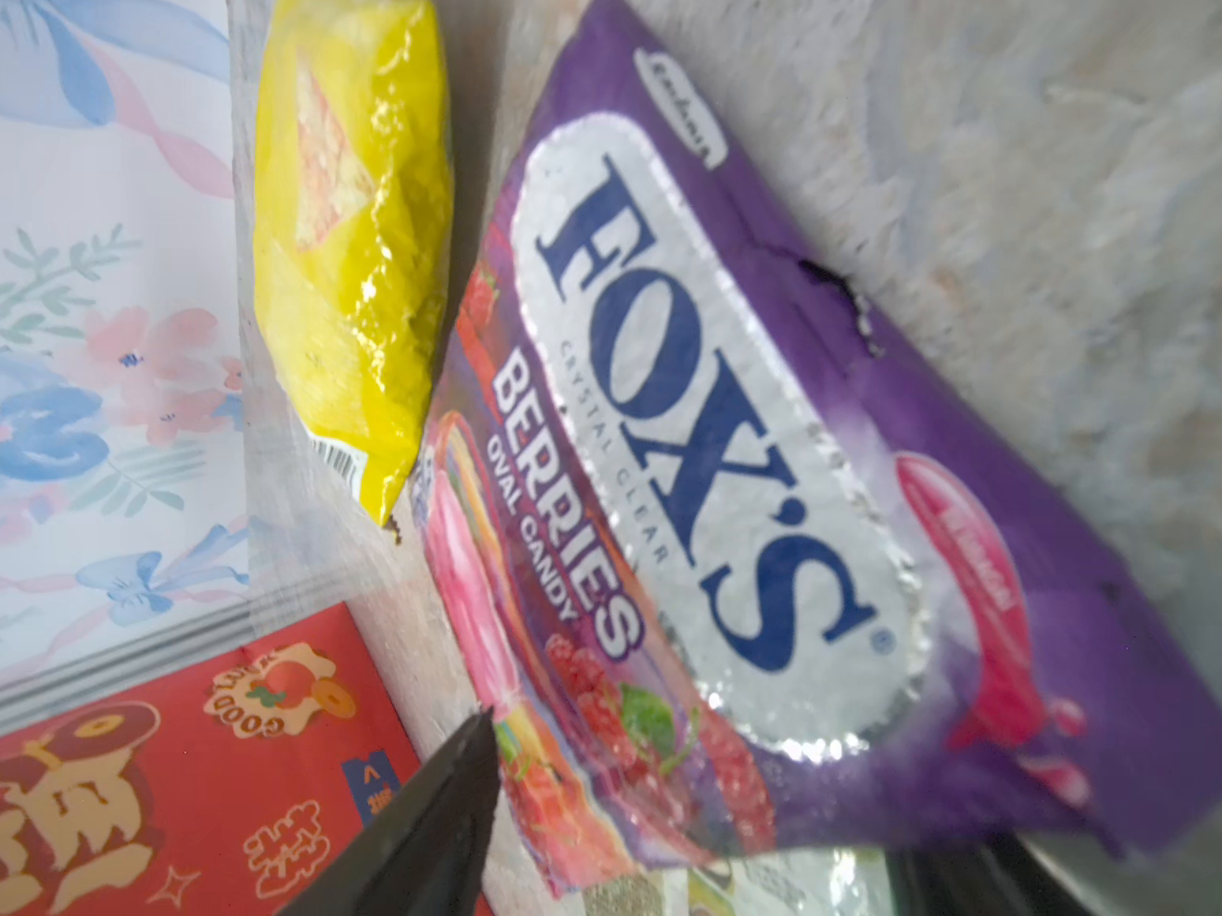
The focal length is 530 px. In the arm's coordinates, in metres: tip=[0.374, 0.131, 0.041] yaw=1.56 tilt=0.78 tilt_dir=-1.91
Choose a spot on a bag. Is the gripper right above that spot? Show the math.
Bag: at (175, 788)
Going straight down, the gripper lands at: (680, 745)
Gap right in the picture ≈ -0.235 m
Gap up in the picture ≈ -0.118 m
Picture right, in the arm's axes = (cos(yaw), sin(yaw)) = (cos(1.56), sin(1.56)) = (0.011, 1.000)
Picture up, in the arm's axes = (-sin(yaw), cos(yaw)) = (-1.000, 0.011)
Move = gap right × picture right + gap up × picture up = -0.235 × (0.011, 1.000) + (-0.118) × (-1.000, 0.011) = (0.115, -0.236) m
Goal = tip + move = (0.374, 0.131) + (0.115, -0.236) = (0.489, -0.105) m
Distance to move = √(0.115² + (-0.236)²) = 0.263 m
Lined up (within 0.02 m)? 0.263 ≥ 0.02, so no
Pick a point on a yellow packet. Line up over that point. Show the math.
Yellow packet: at (354, 240)
Going straight down, the gripper lands at: (680, 745)
Gap right in the picture ≈ -0.091 m
Gap up in the picture ≈ 0.085 m
Picture right, in the arm's axes = (cos(yaw), sin(yaw)) = (cos(1.56), sin(1.56)) = (0.011, 1.000)
Picture up, in the arm's axes = (-sin(yaw), cos(yaw)) = (-1.000, 0.011)
Move = gap right × picture right + gap up × picture up = -0.091 × (0.011, 1.000) + 0.085 × (-1.000, 0.011) = (-0.086, -0.090) m
Goal = tip + move = (0.374, 0.131) + (-0.086, -0.090) = (0.288, 0.041) m
Distance to move = √((-0.086)² + (-0.090)²) = 0.124 m
Already lined up (within 0.02 m)? 0.124 ≥ 0.02, so no
